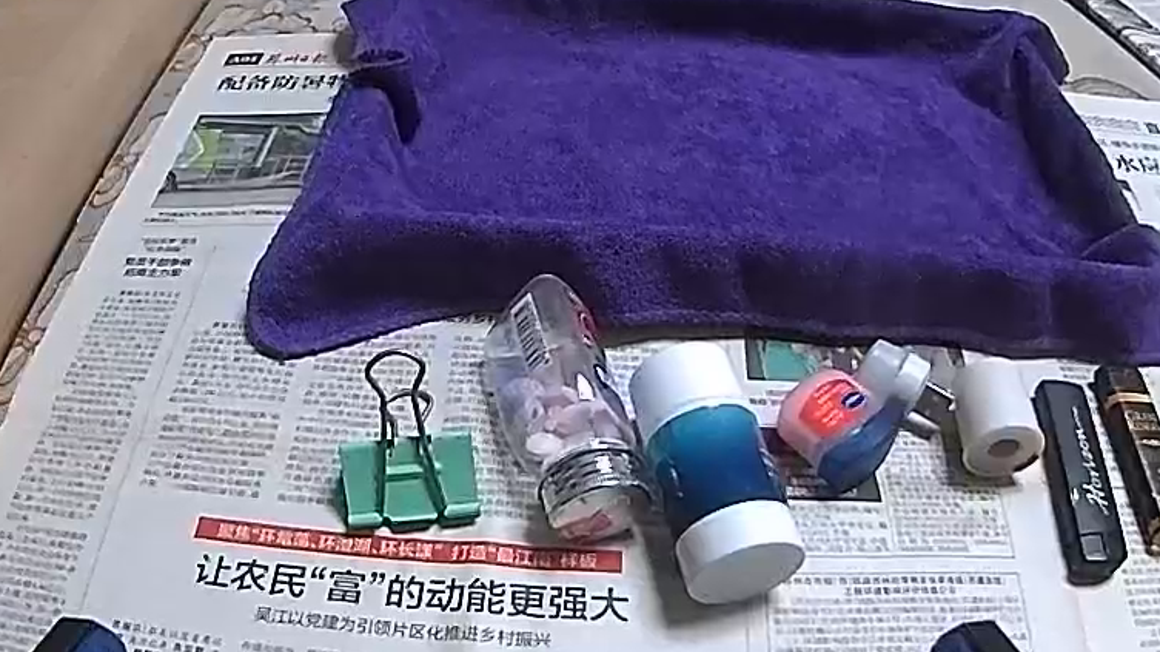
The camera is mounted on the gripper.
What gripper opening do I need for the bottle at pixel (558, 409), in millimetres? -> 38 mm
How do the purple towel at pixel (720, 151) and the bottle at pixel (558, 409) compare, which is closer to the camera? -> the bottle
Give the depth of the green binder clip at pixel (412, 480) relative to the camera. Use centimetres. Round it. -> 29 cm
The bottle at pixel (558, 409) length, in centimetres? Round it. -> 8 cm
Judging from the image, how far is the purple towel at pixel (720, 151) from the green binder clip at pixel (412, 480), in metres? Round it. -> 0.21 m
